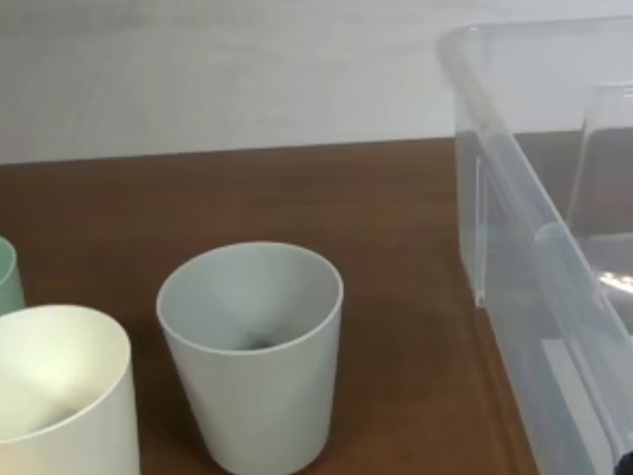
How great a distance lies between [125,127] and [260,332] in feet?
1.128

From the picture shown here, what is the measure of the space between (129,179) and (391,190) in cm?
22.2

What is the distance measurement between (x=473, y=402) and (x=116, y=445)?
17.5 cm

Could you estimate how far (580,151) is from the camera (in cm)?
43.8

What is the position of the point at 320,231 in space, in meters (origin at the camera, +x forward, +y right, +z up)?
(0.495, 0.002, 0.004)

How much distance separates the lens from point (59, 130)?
612 mm

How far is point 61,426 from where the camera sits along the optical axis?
0.225 metres

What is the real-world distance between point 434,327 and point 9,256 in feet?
0.746

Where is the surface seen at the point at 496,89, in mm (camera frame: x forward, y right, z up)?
(426, 108, 89)

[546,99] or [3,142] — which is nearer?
[546,99]

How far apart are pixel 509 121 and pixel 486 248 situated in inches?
3.89

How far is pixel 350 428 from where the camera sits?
333 mm

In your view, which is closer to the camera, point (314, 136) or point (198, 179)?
point (198, 179)

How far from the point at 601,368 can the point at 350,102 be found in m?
0.460

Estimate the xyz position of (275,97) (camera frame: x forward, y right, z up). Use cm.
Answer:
(60.4, -3.6, 12.0)

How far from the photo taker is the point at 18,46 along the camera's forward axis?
574mm

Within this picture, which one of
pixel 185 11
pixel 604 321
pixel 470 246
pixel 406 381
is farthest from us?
pixel 185 11

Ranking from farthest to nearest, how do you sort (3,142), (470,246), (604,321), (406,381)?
(3,142) → (470,246) → (406,381) → (604,321)

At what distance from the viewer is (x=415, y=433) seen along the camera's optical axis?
1.077 ft

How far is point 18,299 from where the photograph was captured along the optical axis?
0.318m

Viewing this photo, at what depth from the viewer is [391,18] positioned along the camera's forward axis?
0.574 meters

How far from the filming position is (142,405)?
352 mm

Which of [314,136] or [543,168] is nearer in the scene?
[543,168]
